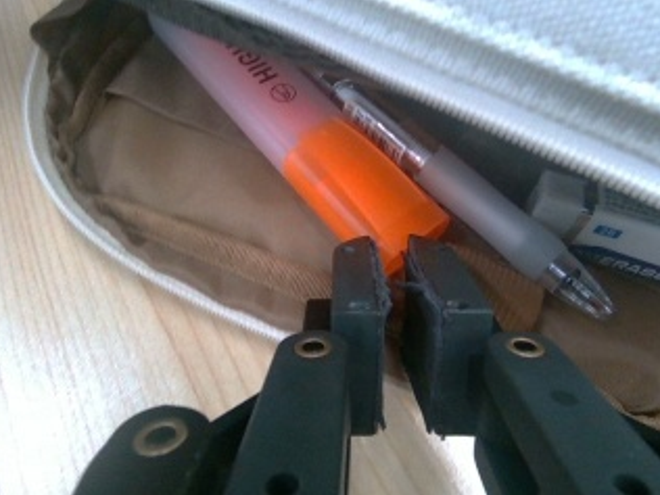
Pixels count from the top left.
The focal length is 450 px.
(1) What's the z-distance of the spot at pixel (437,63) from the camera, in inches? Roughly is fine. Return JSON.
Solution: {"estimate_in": 3}
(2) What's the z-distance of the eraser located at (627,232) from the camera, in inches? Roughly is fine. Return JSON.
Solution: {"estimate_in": 3}
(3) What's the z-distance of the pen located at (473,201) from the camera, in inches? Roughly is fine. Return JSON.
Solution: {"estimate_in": 4}
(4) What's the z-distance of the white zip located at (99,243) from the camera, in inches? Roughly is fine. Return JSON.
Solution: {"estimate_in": 5}
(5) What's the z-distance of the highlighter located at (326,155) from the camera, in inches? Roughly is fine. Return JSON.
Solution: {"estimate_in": 4}
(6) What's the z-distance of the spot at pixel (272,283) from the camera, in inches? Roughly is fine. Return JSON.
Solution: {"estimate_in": 5}
